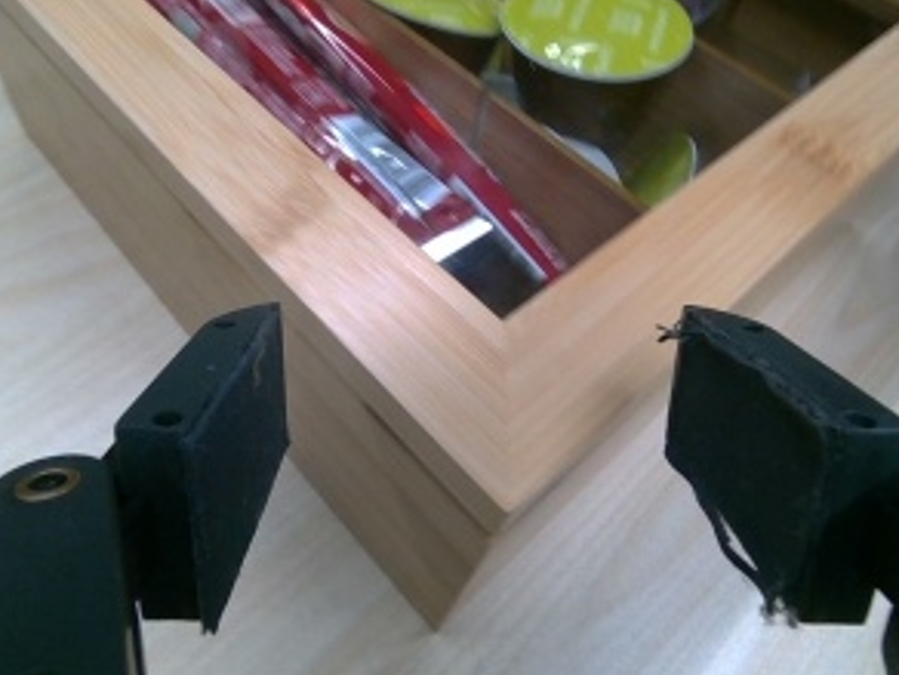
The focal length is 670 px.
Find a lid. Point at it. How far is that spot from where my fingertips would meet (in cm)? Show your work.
Where the fingertips would meet: pixel (481, 365), depth: about 11.4 cm
Lid: pixel (595, 20), depth: about 18.3 cm
Forward = object depth - fingertip depth = 18.3 - 11.4 = 6.9 cm
Right of the fingertips: about 3.7 cm
Down from the fingertips: about -9.0 cm
Straight-line distance = sqrt(forward^2 + right^2 + down^2) = sqrt(6.9^2 + 3.7^2 + (-9.0)^2) = 11.9 cm
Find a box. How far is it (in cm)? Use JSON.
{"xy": [454, 402], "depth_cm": 10.7}
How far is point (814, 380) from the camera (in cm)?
7.5
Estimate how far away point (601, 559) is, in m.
0.181
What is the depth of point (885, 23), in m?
0.209
